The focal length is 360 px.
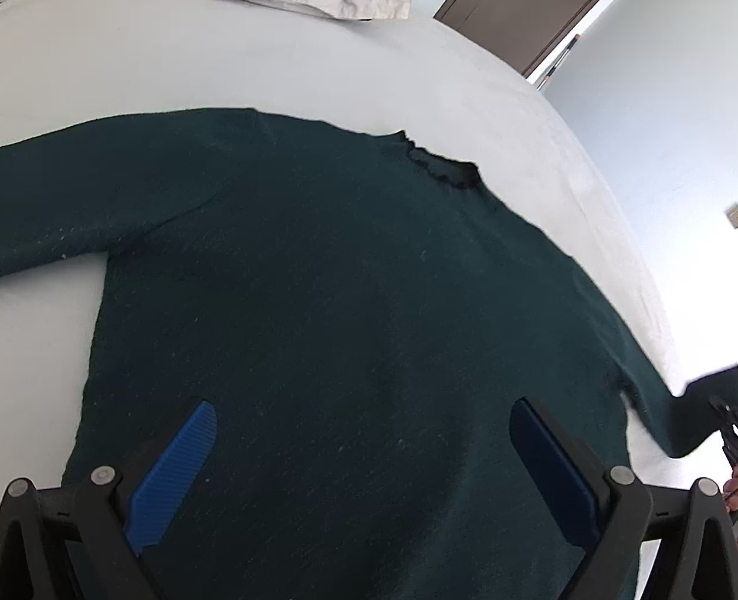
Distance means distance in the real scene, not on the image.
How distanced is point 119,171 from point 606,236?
2.503 feet

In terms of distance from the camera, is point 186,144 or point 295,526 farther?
point 186,144

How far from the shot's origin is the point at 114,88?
0.220 meters

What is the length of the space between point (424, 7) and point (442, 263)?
2.728m

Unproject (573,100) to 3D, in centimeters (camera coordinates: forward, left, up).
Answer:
(197.9, -149.9, 142.8)

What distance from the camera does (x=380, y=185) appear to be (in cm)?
29.1

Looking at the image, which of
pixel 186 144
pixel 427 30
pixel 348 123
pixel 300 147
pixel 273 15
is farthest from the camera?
pixel 427 30

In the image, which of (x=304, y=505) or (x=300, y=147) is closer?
(x=304, y=505)

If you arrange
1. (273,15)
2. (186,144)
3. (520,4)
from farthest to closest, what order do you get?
(520,4) → (273,15) → (186,144)

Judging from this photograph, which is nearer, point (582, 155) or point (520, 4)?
point (582, 155)

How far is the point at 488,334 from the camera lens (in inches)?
10.58

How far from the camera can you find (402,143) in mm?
348

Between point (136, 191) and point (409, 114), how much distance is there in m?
0.359

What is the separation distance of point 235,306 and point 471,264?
20.0cm

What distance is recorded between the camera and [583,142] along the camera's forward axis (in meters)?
1.859

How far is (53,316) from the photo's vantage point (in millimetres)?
136

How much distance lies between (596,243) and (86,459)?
71.1cm

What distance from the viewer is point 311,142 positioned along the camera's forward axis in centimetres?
27.6

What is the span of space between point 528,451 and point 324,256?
16.9 centimetres

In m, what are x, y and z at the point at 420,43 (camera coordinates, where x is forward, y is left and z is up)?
(0.658, -0.124, 0.586)

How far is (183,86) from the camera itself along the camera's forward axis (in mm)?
260

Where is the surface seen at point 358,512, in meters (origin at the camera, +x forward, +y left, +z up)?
(0.161, 0.005, -0.109)

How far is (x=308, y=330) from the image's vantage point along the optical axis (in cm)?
19.9
